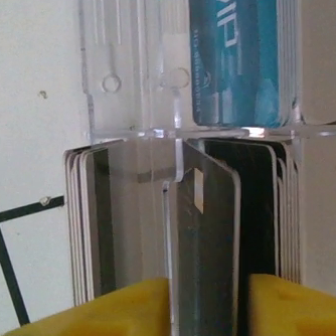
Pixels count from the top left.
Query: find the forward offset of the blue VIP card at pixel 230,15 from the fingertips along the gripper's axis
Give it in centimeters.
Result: Around 3.7 cm
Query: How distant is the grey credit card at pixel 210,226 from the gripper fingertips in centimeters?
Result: Around 1.7 cm
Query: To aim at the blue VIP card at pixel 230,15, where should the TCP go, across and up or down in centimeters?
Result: 0.6 cm to the right / 5.8 cm up
